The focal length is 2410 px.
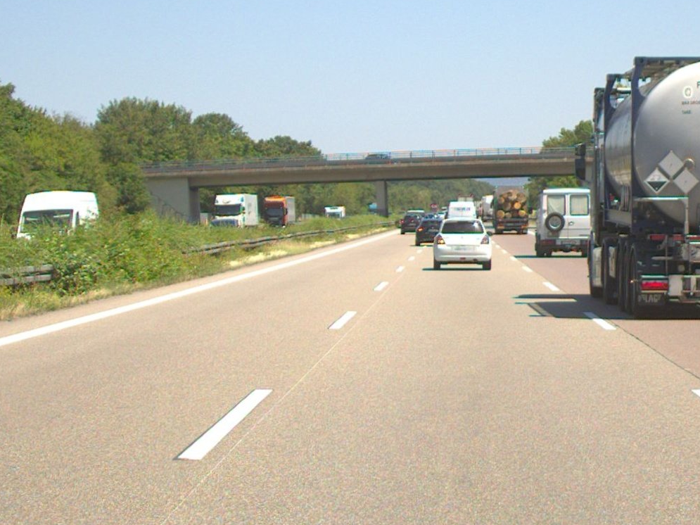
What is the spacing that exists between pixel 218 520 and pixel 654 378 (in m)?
10.8

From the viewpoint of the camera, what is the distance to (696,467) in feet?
47.6

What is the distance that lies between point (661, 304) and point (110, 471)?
21.4 m

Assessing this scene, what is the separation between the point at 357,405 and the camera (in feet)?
63.2

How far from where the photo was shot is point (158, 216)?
5970cm

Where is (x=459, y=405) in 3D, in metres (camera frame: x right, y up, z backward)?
(0.88, -1.14, -19.33)

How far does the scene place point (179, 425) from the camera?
17359mm

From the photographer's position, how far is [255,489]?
13397 millimetres

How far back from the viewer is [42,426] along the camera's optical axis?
17.3 meters

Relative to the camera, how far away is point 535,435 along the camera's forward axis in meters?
16.5

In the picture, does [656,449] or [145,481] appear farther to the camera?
[656,449]

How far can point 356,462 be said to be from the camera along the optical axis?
14.8 metres

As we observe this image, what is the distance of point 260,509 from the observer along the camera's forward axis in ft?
40.5

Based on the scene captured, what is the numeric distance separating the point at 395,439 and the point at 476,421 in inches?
61.0

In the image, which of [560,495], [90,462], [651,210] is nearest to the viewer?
[560,495]

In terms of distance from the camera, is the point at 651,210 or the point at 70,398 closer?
the point at 70,398

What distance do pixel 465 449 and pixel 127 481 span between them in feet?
8.99

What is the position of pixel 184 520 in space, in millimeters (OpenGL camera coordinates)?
(-819, -1270, -12016)

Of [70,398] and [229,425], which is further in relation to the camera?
[70,398]

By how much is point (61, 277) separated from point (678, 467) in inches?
1258

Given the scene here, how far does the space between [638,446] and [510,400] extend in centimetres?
391

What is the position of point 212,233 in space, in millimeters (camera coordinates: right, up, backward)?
(-3976, 829, -70335)

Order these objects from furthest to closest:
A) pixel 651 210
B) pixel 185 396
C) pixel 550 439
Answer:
pixel 651 210, pixel 185 396, pixel 550 439
